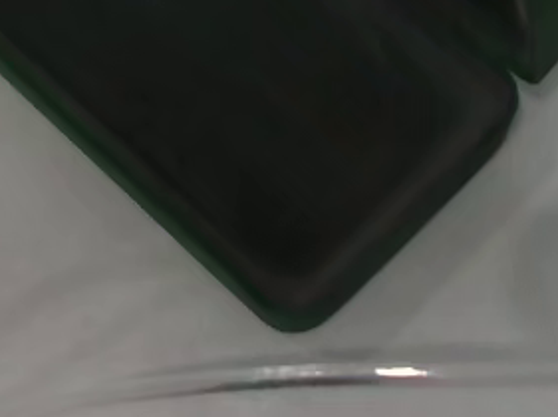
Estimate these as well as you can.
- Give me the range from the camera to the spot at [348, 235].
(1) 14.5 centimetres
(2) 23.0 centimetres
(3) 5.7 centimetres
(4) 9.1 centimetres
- 2
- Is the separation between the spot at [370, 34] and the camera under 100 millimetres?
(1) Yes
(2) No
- 2
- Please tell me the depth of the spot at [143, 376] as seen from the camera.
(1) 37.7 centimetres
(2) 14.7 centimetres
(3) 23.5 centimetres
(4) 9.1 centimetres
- 3
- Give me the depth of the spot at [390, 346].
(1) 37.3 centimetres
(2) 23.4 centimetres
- 2
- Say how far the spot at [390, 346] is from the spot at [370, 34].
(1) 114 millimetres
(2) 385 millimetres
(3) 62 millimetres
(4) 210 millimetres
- 3
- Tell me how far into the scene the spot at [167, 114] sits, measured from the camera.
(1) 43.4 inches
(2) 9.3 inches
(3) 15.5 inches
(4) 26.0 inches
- 2
